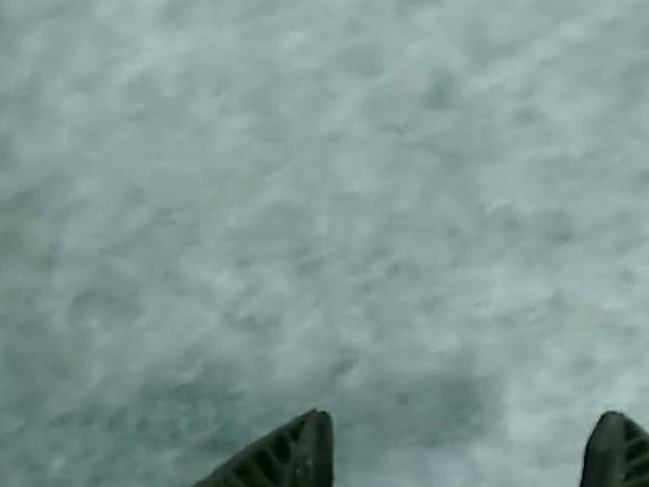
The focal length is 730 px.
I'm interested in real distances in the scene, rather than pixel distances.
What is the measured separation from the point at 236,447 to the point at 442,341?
4.7cm

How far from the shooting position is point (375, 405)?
14.5cm

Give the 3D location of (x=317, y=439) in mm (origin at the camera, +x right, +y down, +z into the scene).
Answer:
(-1, 31, 114)

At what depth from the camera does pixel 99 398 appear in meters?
0.152

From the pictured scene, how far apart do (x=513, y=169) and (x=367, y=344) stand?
0.152 ft

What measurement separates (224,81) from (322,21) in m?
0.023

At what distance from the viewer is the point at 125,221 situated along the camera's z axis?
154 mm

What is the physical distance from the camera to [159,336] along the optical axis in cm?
15.1

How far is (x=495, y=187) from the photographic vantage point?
0.147 metres

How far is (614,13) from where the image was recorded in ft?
0.484

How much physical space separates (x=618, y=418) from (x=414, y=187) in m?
0.061

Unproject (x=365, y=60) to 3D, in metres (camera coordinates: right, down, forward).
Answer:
(0.009, -0.037, 0.152)

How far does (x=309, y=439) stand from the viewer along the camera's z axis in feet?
0.372

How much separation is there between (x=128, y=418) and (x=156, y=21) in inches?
3.17

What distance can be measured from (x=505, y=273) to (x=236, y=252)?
55 mm

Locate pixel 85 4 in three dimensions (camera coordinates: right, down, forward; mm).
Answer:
(-48, -48, 159)

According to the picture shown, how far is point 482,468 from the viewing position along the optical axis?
5.60 inches

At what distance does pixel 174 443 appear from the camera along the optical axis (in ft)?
0.489
